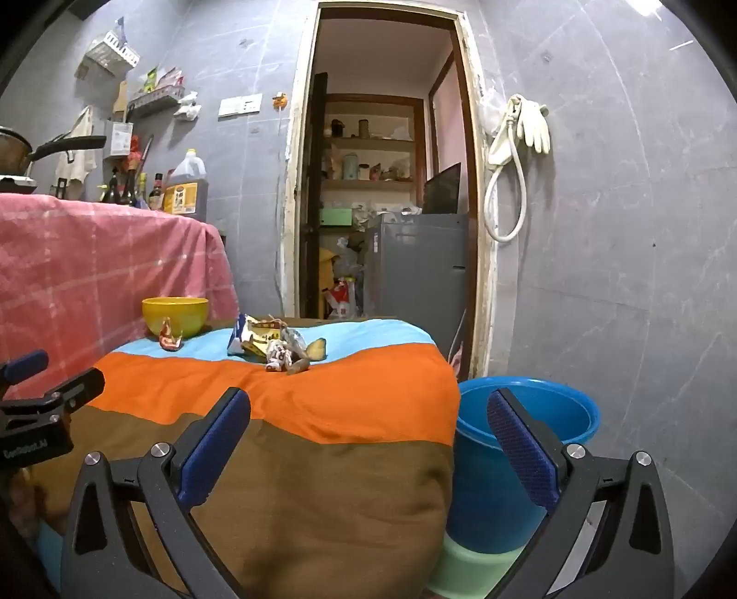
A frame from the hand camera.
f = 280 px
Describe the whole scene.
A room with grey marbled walls has a surface draped in a striped cloth, with scraps and a bowl on it, and a pink checked cloth covers a counter to the left. An open doorway in the middle leads to another space with shelves and a grey appliance. Dark gripper fingers with blue pads reach in from the bottom of the picture.
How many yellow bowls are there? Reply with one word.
One
closest to cam between the spot at 131,396 and the spot at 562,270?
The spot at 131,396.
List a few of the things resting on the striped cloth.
A bowl and some crumpled wrappers
Please compare the yellow bowl seen at 175,314 and the blue bucket seen at 487,484 and say which is nearer to the camera.
The blue bucket.
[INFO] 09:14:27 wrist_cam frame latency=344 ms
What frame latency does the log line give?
344 ms
The small red wrapper seen at 171,337 — depth? I need it in centimetres.
About 37.7 cm.
Please report the distance between the lens and the red-and-white wrapper seen at 277,356. I need it in centimetres.
About 31.4 cm.
